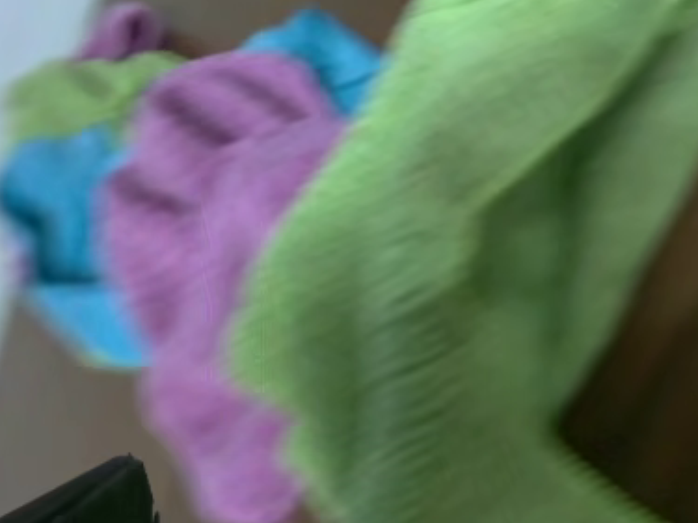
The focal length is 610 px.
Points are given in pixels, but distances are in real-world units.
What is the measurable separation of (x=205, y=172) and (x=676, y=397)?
0.17 m

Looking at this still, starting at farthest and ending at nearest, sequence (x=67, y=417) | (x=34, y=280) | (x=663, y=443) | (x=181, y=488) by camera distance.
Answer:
(x=67, y=417), (x=34, y=280), (x=181, y=488), (x=663, y=443)

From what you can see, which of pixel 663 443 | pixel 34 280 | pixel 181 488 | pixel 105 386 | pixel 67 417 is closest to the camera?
pixel 663 443

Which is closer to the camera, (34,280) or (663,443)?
(663,443)

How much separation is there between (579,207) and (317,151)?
9.3 centimetres

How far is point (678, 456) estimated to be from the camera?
0.450ft

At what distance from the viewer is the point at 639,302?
0.15m

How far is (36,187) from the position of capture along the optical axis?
1.139 feet

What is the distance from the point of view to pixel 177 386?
0.25 metres

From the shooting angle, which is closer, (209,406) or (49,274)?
(209,406)

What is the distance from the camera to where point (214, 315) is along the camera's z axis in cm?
21.5

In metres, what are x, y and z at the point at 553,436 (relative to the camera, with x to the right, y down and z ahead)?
(0.058, 0.049, 0.162)

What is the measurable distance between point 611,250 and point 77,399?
14.45 inches

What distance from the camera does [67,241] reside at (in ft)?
1.09

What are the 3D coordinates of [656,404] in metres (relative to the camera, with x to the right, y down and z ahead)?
(0.078, 0.037, 0.144)

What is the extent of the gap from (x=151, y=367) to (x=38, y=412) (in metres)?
0.25

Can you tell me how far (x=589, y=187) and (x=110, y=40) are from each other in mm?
360

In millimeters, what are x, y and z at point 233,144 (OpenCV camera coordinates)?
(-41, -42, 228)

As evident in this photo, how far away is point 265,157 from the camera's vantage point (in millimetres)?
217

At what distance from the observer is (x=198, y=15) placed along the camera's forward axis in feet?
1.32

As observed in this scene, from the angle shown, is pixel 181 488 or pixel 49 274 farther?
pixel 49 274

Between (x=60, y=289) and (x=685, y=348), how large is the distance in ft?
0.95

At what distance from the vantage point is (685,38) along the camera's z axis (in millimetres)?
149
